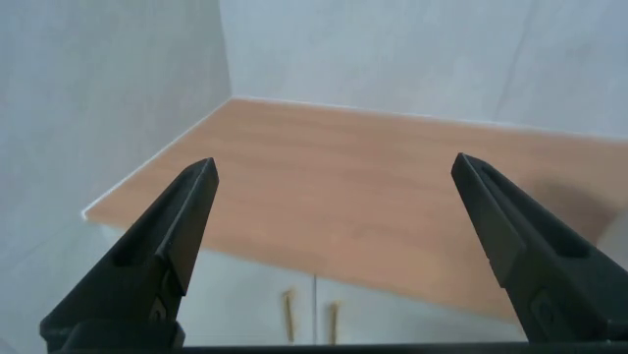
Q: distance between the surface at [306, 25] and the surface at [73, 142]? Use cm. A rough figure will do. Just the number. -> 59
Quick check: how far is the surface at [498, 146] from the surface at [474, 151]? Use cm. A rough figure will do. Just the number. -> 8
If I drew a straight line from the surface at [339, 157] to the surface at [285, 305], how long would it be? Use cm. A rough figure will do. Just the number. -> 33
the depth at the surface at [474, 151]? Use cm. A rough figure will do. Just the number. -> 71
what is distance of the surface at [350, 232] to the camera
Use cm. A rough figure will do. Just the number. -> 52
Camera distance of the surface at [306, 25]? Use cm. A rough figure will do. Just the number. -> 81
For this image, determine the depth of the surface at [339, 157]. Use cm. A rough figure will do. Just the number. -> 71
